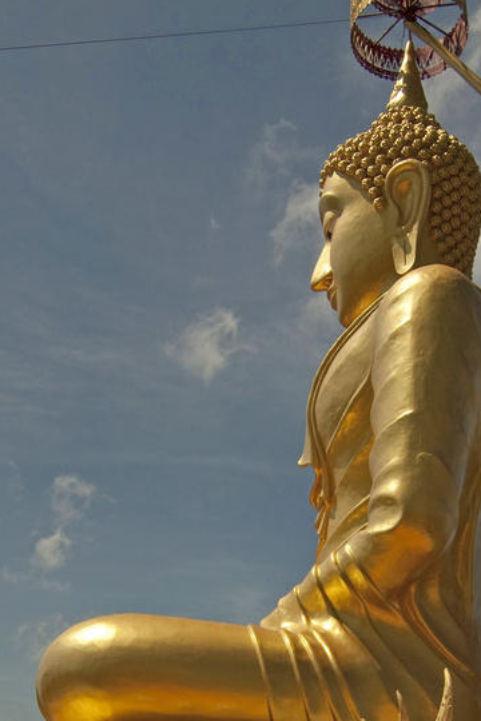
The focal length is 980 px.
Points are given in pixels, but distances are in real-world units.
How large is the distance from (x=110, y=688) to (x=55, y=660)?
0.52m

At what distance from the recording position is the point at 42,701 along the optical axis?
7.14 metres

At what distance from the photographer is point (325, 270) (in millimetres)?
10769

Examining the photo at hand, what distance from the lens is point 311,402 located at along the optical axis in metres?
9.50

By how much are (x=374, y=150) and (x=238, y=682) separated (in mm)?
5853

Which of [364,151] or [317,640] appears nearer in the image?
[317,640]

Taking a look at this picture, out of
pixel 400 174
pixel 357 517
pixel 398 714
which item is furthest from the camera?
pixel 400 174

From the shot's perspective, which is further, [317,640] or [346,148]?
[346,148]

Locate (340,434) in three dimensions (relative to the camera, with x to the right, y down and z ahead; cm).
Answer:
(92, 69, 903)

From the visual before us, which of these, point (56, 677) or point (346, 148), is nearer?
point (56, 677)

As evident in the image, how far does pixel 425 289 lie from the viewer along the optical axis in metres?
8.81

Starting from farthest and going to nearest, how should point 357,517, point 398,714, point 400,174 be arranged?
point 400,174 → point 357,517 → point 398,714

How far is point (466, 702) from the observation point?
7.45 m

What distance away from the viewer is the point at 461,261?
10.1 meters

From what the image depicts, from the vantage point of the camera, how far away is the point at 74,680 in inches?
270

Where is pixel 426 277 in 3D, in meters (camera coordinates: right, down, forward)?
(1.66, -0.73, 8.95)

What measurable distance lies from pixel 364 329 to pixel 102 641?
3995 mm

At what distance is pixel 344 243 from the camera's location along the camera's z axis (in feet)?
33.6

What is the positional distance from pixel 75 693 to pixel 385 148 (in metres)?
6.32

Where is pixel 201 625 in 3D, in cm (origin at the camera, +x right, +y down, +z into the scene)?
(-29, 197, 715)

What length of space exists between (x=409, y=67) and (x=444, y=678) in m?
7.38

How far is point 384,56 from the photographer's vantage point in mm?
13478

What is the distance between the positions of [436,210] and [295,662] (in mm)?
4968
